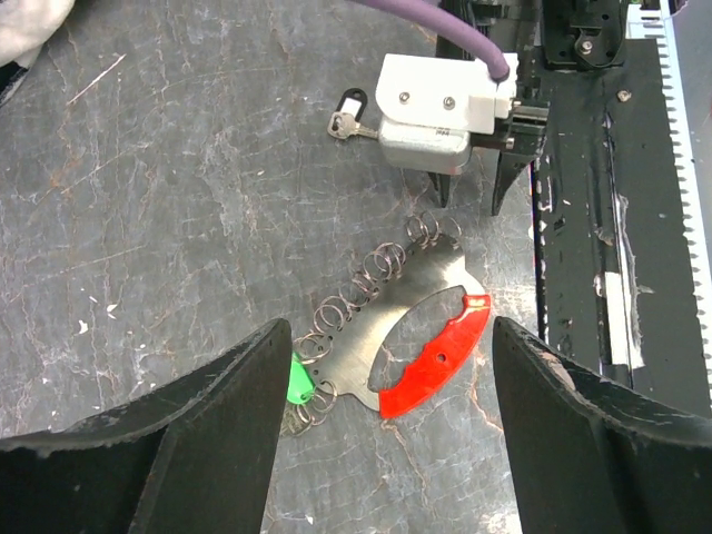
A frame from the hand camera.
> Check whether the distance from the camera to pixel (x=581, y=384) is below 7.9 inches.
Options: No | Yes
Yes
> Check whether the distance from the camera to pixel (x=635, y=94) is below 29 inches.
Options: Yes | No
Yes
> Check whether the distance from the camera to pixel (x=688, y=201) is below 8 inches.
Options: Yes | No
No
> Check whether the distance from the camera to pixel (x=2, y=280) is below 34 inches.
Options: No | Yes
Yes
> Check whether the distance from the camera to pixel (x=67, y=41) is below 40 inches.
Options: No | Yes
Yes
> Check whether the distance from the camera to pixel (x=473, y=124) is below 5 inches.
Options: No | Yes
No
